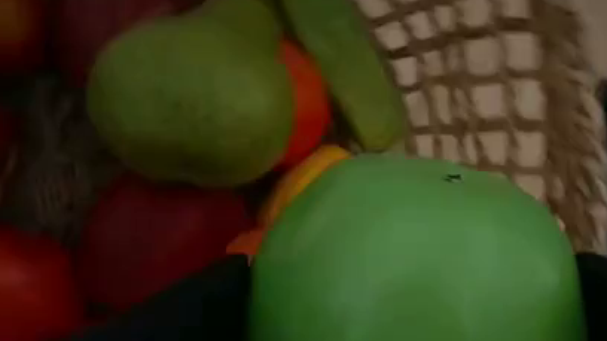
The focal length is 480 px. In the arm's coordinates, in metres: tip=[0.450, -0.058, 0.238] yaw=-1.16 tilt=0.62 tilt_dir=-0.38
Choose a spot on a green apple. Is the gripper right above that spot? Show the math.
Green apple: pixel (412, 300)
Going straight down, the gripper lands at: (417, 277)
Error right in the picture ≈ -0.016 m
Error up in the picture ≈ -0.001 m
Picture right, in the arm's axes = (cos(yaw), sin(yaw)) = (cos(-1.16), sin(-1.16)) = (0.399, -0.917)
Picture up, in the arm's axes = (-sin(yaw), cos(yaw)) = (0.917, 0.399)
Move = error right * picture right + error up * picture up = -0.016 * (0.399, -0.917) + (-0.001) * (0.917, 0.399) = (-0.007, 0.014) m
Goal = tip + move = (0.450, -0.058) + (-0.007, 0.014) = (0.443, -0.044) m
Length of the move = sqrt((-0.007)^2 + 0.014^2) = 0.016 m
Lined up (within 0.02 m)? 0.016 < 0.02, so yes
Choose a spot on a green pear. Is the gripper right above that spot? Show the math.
Green pear: pixel (191, 97)
Going straight down, the gripper lands at: (417, 277)
Error right in the picture ≈ -0.039 m
Error up in the picture ≈ 0.063 m
Picture right, in the arm's axes = (cos(yaw), sin(yaw)) = (cos(-1.16), sin(-1.16)) = (0.399, -0.917)
Picture up, in the arm's axes = (-sin(yaw), cos(yaw)) = (0.917, 0.399)
Move = error right * picture right + error up * picture up = -0.039 * (0.399, -0.917) + 0.063 * (0.917, 0.399) = (0.042, 0.061) m
Goal = tip + move = (0.450, -0.058) + (0.042, 0.061) = (0.492, 0.003) m
Length of the move = sqrt(0.042^2 + 0.061^2) = 0.074 m
Lined up (within 0.02 m)? 0.074 >= 0.02, so no
